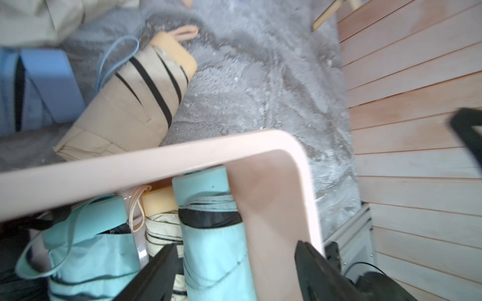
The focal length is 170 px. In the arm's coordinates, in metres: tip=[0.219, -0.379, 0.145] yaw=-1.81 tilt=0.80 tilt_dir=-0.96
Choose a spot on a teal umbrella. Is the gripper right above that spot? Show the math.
Teal umbrella: at (212, 260)
Going straight down, the gripper lands at: (204, 227)
Offset right in the image ≈ 0.007 m
Offset up in the image ≈ -0.024 m
Image right, in the arm's axes = (cos(yaw), sin(yaw)) = (cos(-1.81), sin(-1.81)) = (-0.237, -0.972)
Image up, in the arm's axes = (-sin(yaw), cos(yaw)) = (0.972, -0.237)
Move = offset right × image right + offset up × image up = 0.007 × (-0.237, -0.972) + (-0.024) × (0.972, -0.237) = (-0.025, -0.001) m
Goal = tip + move = (0.219, -0.379) + (-0.025, -0.001) = (0.194, -0.380) m
Distance to move = √((-0.025)² + (-0.001)²) = 0.025 m
Lined up (within 0.02 m)? 0.025 ≥ 0.02, so no
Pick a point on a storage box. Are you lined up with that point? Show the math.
Storage box: at (182, 156)
Going straight down, the gripper lands at: (204, 227)
Offset right in the image ≈ -0.035 m
Offset up in the image ≈ 0.047 m
Image right, in the arm's axes = (cos(yaw), sin(yaw)) = (cos(-1.81), sin(-1.81)) = (-0.237, -0.972)
Image up, in the arm's axes = (-sin(yaw), cos(yaw)) = (0.972, -0.237)
Move = offset right × image right + offset up × image up = -0.035 × (-0.237, -0.972) + 0.047 × (0.972, -0.237) = (0.054, 0.023) m
Goal = tip + move = (0.219, -0.379) + (0.054, 0.023) = (0.273, -0.356) m
Distance to move = √(0.054² + 0.023²) = 0.059 m
Lined up (within 0.02 m)? 0.059 ≥ 0.02, so no
